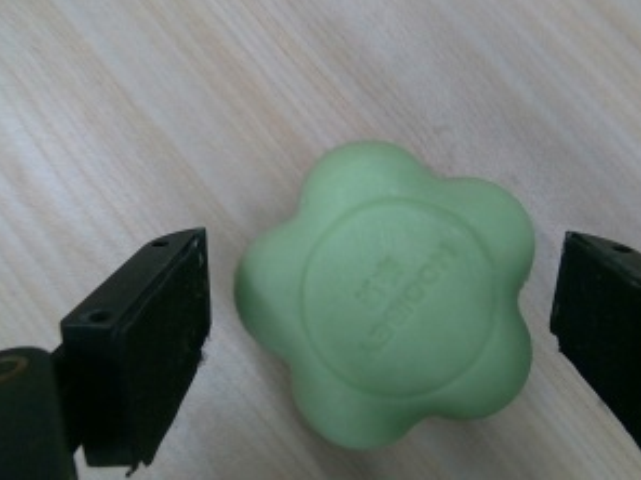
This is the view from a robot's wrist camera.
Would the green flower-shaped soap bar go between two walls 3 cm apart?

no

